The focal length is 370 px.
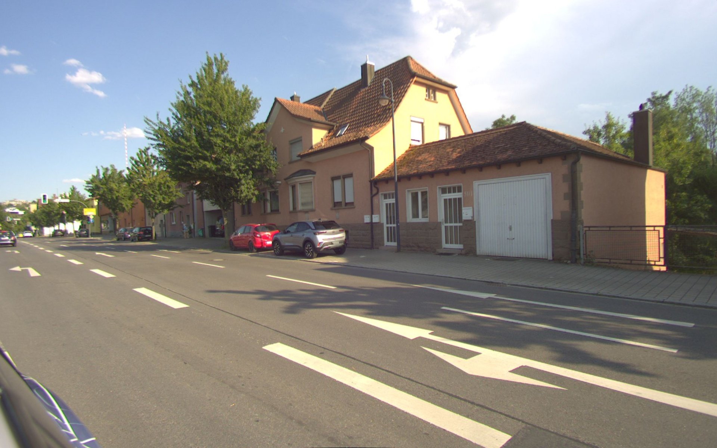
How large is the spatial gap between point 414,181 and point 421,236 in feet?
7.19

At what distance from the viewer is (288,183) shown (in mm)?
22439

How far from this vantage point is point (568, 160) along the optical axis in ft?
35.2

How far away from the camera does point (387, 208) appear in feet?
55.4

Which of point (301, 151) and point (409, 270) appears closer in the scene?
point (409, 270)

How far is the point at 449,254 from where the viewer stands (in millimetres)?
13531

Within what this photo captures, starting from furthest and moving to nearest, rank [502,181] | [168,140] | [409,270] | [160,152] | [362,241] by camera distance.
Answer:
[160,152]
[168,140]
[362,241]
[502,181]
[409,270]

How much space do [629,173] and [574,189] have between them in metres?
5.10

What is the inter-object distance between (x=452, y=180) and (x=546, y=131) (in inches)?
134

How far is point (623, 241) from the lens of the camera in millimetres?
13090

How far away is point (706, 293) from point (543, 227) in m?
4.78

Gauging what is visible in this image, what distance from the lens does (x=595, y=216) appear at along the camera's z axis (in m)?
11.3

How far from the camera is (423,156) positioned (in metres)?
16.3

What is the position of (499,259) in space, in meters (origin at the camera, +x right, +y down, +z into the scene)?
(4.70, 1.14, 11.97)

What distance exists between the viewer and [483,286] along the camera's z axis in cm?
827

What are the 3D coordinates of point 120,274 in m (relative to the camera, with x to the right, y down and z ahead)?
(-7.55, 1.62, 12.09)

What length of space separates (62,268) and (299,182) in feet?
37.1

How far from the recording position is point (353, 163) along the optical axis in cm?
1792

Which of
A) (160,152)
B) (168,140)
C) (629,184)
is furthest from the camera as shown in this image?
(160,152)

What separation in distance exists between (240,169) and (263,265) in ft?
26.3

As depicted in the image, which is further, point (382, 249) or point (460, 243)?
point (382, 249)

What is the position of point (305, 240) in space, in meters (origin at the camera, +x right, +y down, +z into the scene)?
(-1.93, 0.72, 15.18)

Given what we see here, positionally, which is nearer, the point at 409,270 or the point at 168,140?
the point at 409,270
